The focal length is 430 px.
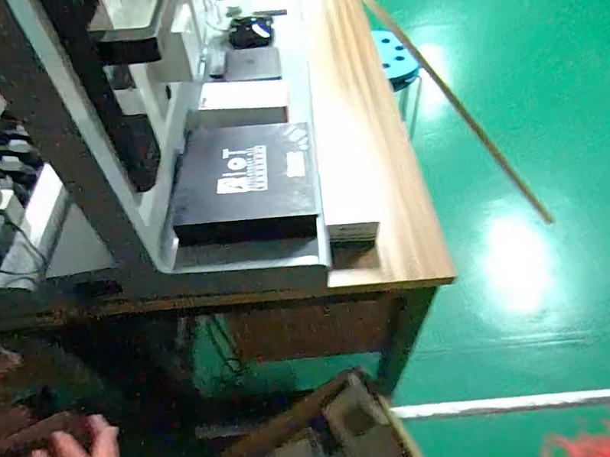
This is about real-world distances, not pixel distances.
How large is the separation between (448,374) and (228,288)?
1.25 metres

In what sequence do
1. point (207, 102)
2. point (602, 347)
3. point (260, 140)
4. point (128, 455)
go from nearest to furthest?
1. point (260, 140)
2. point (207, 102)
3. point (128, 455)
4. point (602, 347)

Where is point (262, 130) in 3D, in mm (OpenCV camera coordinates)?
(-72, -164, 714)

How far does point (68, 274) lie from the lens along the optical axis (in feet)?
1.96

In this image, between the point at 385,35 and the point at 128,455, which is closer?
the point at 128,455

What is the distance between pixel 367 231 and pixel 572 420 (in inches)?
38.18

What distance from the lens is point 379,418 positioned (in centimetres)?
105.5

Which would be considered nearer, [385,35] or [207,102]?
[207,102]

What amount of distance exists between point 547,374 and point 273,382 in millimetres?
1003

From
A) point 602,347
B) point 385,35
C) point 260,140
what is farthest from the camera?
point 385,35

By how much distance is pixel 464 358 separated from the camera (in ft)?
5.28

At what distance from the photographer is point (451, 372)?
1608 millimetres

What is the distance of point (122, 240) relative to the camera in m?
0.58

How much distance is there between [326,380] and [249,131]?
2.264ft

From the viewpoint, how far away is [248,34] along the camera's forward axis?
1030mm

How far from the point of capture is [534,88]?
1.86 meters

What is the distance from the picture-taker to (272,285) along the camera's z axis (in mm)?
655

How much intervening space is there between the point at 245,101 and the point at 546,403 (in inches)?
47.88

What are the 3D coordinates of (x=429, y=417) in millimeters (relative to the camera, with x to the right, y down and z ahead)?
(378, 574, 1295)

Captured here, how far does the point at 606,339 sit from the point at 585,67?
1.05 meters

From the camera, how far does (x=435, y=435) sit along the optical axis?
1.26 metres

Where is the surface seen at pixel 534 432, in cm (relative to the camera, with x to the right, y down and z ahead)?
(64.0, 57.1, 119.2)
